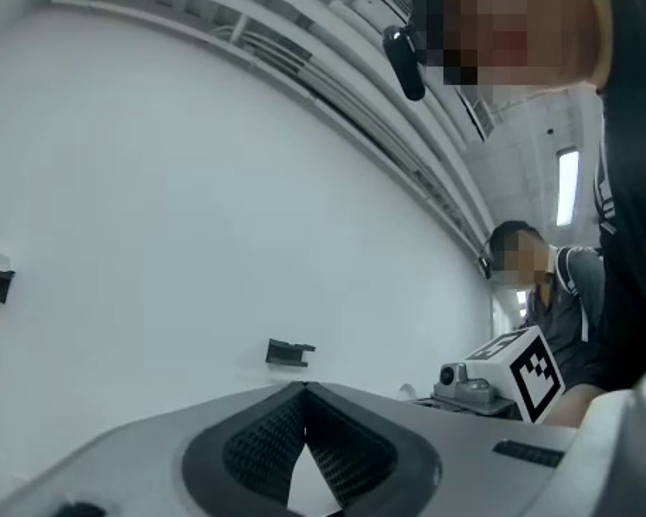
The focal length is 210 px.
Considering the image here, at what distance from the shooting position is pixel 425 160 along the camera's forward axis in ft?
5.065

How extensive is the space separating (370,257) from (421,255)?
28.29 inches

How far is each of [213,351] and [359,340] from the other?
0.743 meters

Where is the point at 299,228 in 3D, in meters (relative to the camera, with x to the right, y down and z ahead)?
(-0.109, -0.141, 1.002)

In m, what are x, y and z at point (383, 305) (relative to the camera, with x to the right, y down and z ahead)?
(0.374, 0.284, 1.285)

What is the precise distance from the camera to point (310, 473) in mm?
716

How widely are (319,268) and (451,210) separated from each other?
75.54 inches

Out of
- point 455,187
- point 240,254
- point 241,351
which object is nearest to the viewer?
point 241,351

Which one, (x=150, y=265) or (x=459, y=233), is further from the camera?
(x=459, y=233)

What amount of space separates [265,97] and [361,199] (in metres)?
0.846

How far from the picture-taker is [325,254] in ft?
3.503

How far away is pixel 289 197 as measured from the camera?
1003 mm

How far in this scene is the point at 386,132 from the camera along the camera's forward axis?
1.482 metres

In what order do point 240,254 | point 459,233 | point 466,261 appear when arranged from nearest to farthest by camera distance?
point 240,254 < point 459,233 < point 466,261

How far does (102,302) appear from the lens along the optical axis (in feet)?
1.489

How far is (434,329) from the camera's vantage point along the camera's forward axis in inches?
67.01

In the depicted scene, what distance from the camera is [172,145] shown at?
68.9cm

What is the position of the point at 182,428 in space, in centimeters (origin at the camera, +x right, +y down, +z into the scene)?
(-4.5, 5.5, 4.8)

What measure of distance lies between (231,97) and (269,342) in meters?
1.202

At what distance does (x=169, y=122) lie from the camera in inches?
27.19

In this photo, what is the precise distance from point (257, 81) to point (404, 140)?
1.076 m

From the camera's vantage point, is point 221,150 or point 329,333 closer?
point 221,150
